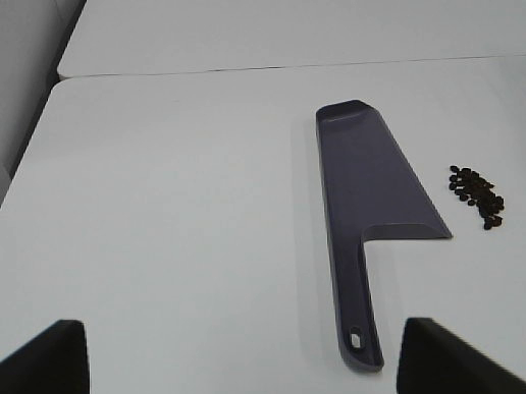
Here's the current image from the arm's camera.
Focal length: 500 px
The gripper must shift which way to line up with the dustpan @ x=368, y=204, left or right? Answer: right
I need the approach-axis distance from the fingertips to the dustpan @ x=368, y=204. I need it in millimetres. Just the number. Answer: 381
